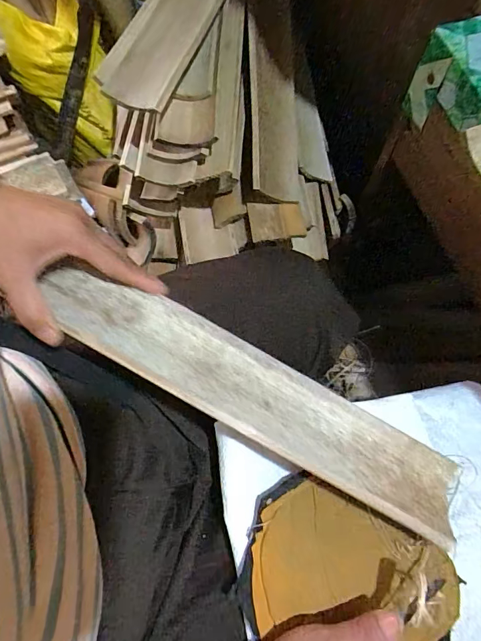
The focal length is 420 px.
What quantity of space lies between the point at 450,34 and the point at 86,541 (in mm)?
491

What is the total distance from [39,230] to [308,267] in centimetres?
31.4

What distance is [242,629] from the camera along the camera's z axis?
30.9 centimetres

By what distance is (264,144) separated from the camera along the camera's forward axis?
54.3 cm

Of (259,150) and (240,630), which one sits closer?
(240,630)

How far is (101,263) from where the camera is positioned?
1.056ft

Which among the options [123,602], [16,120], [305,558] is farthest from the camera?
[16,120]

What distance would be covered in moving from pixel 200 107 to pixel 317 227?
21.6cm

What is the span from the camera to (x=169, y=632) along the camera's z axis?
0.991 feet

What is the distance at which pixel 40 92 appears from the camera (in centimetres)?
84.3

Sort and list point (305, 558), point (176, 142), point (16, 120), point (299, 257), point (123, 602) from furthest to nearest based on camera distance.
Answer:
point (16, 120), point (299, 257), point (176, 142), point (305, 558), point (123, 602)

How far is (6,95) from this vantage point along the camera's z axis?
66.5 centimetres

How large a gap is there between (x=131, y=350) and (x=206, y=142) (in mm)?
268

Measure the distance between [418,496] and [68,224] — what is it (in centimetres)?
33.8

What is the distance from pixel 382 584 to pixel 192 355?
0.750ft

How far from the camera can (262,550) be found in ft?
1.05

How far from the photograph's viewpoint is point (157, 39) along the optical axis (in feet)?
1.52

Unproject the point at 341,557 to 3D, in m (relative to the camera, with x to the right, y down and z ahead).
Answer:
(0.078, 0.184, 0.329)

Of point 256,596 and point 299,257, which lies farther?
point 299,257

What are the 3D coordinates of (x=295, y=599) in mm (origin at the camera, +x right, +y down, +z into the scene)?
(40, 205, 310)

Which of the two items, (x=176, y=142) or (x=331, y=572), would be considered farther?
(x=176, y=142)

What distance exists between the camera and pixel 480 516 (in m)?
0.38

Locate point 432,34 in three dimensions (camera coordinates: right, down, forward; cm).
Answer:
(17.6, -26.1, 38.6)
